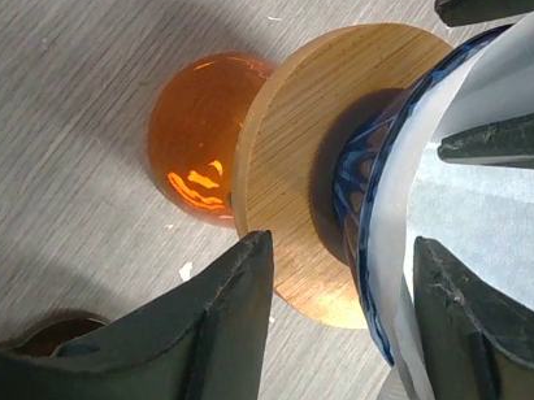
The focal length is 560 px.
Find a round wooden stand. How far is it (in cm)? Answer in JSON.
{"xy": [351, 69], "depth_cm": 16.7}
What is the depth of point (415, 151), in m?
0.115
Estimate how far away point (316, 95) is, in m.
0.162
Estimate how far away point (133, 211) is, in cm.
27.8
